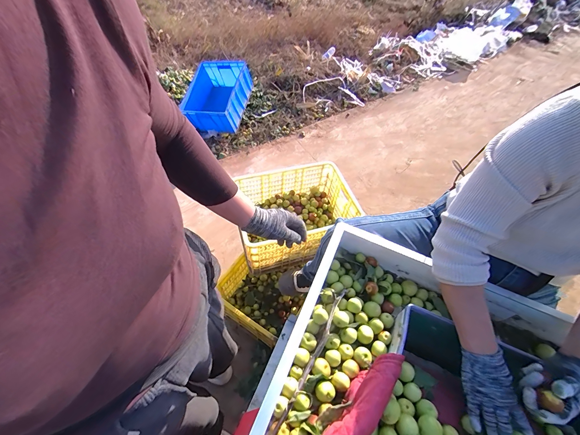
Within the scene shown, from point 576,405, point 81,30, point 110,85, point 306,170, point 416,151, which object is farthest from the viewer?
point 416,151

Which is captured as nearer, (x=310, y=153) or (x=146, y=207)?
(x=146, y=207)

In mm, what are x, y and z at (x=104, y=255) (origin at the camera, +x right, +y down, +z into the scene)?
(-134, 27, 193)

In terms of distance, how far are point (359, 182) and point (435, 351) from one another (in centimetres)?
143.0

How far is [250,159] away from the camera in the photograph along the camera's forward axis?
2.022m

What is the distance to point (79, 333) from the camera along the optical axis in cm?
18.1

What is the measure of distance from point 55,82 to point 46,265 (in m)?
0.111

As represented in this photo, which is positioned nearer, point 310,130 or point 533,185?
point 533,185

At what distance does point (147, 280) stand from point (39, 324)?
2.66 inches

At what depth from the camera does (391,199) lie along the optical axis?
1835mm

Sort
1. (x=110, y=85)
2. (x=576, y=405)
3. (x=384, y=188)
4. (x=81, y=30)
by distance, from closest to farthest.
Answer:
(x=81, y=30), (x=110, y=85), (x=576, y=405), (x=384, y=188)

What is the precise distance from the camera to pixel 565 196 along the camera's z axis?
445 millimetres

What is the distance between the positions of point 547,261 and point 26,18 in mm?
805

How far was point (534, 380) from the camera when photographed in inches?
18.52

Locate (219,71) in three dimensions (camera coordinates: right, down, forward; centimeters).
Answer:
(-59.1, -122.8, 225.3)

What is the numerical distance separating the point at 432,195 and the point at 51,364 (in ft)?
6.449

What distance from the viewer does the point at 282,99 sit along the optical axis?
245.4 centimetres

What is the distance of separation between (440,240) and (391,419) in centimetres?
34.0

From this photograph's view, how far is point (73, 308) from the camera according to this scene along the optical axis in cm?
17.8

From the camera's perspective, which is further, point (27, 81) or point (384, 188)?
point (384, 188)

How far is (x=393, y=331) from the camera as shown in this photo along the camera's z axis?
596 millimetres

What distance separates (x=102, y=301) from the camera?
0.631ft

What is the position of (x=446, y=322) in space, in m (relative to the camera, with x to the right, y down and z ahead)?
(0.330, 0.220, 0.563)
